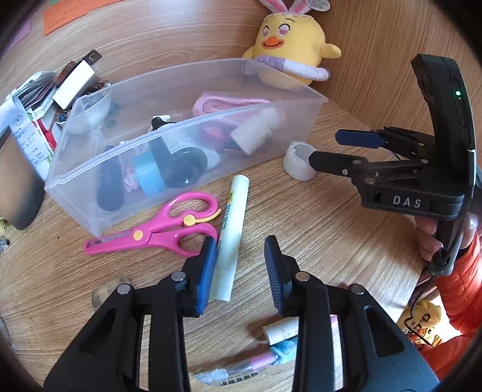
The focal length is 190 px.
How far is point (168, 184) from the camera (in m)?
0.145
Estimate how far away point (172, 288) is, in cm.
6.6
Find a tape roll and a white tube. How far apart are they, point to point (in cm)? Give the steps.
Tape roll: at (297, 166), depth ≈ 17.7 cm
White tube: at (231, 228), depth ≈ 13.7 cm
Gap in the image plane ≈ 8.2 cm
Depth gap = 17.7 - 13.7 = 4.0 cm
Straight-line distance = sqrt(gap in the image plane^2 + depth gap^2) = sqrt(8.2^2 + 4.0^2) = 9.1 cm
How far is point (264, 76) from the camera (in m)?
0.223
